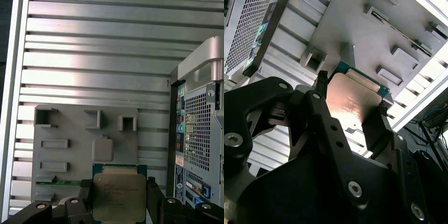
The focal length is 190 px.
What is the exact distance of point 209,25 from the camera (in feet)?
1.38

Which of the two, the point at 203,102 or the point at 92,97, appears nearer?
the point at 203,102

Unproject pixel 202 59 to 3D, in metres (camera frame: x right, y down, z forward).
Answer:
(0.125, -0.073, 0.258)

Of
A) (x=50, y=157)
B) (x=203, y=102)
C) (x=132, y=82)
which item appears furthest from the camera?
(x=132, y=82)

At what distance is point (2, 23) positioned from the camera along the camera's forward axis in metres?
1.32

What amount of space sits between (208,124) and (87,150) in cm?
23.4

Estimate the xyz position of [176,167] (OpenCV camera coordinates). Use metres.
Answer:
(0.131, 0.113, 0.376)

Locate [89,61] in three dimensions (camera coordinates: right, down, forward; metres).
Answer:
(-0.049, -0.112, 0.408)

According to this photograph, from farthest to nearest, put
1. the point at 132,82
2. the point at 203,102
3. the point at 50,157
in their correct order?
the point at 132,82 > the point at 50,157 > the point at 203,102

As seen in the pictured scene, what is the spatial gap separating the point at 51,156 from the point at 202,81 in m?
0.31

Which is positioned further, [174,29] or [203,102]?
[174,29]

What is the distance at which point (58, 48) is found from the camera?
1.346ft

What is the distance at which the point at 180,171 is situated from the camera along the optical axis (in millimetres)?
375

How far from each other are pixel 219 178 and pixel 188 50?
290mm

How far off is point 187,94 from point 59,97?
0.26 meters

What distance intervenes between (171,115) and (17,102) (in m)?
0.33

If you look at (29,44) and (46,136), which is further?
(29,44)

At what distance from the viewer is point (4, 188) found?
384 mm

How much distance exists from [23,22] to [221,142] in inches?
17.80

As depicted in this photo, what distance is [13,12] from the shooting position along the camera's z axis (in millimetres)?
415

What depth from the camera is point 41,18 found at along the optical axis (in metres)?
0.42

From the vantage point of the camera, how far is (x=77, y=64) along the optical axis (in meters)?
0.41

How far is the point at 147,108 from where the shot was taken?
402 mm
